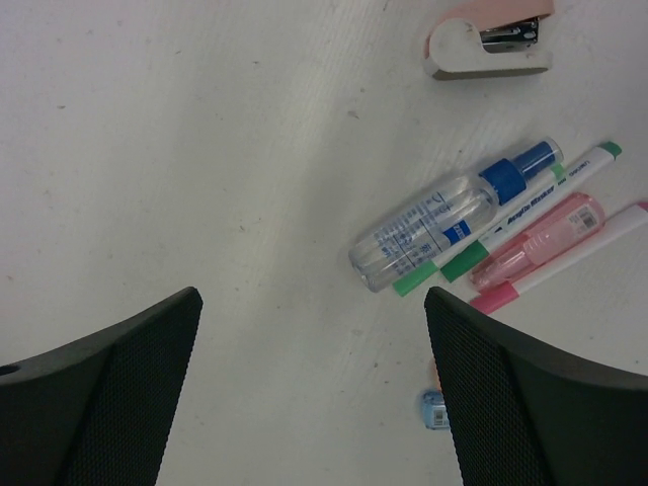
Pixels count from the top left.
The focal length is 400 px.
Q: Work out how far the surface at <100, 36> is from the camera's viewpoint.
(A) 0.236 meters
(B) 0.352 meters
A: (A)
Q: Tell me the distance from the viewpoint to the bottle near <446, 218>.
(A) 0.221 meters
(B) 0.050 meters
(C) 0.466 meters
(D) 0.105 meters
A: (A)
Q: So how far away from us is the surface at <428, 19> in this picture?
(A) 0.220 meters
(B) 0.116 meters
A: (A)
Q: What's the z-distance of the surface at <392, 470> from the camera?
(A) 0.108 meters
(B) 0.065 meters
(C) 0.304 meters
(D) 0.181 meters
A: (C)
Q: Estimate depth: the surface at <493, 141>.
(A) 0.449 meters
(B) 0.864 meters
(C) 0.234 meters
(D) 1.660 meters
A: (C)
